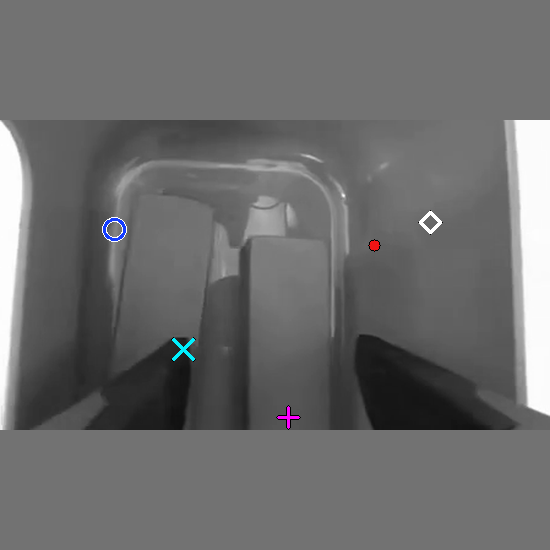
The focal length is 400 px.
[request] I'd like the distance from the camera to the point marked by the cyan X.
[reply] 9.8 cm.
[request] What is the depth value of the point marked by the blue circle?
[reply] 12.5 cm.
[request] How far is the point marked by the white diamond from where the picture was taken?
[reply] 10.7 cm.
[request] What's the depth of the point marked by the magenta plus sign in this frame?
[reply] 11.1 cm.
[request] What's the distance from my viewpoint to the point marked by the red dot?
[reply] 12.7 cm.
